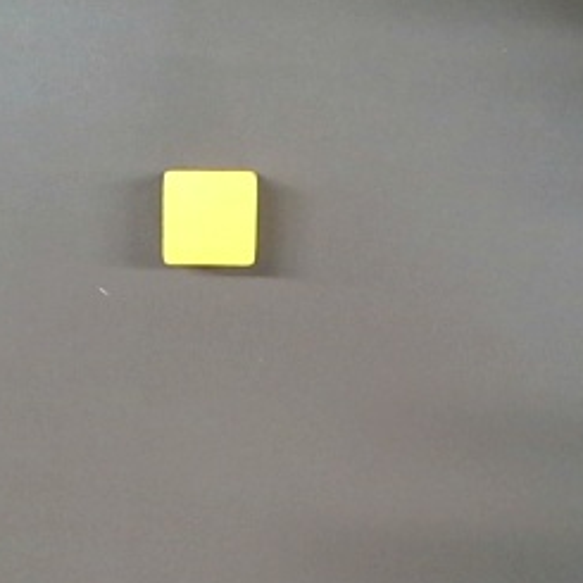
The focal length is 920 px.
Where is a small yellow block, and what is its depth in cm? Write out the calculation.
Position in the image: (210, 208)
Endpoints: (210, 172), (210, 265)
Span in pixels = 265 - 172 = 93 px
Real span: about 4.8 cm
Distance = focal length * real span / span in pixels = 920 * 4.8 / 93 = 47.5 cm
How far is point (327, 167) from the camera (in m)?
0.524
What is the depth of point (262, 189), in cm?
52.8
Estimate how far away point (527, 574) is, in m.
0.576
